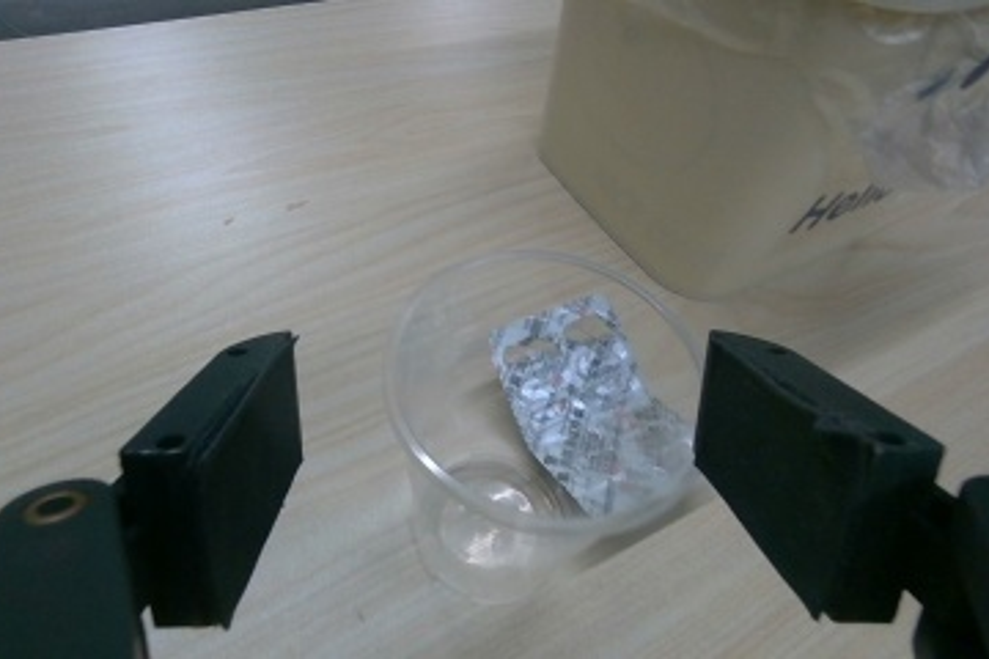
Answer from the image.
The physical length of the silver blister pack comes to roughly nine centimetres.
From where the picture was taken, the cup at [501, 528] is about twenty centimetres away.
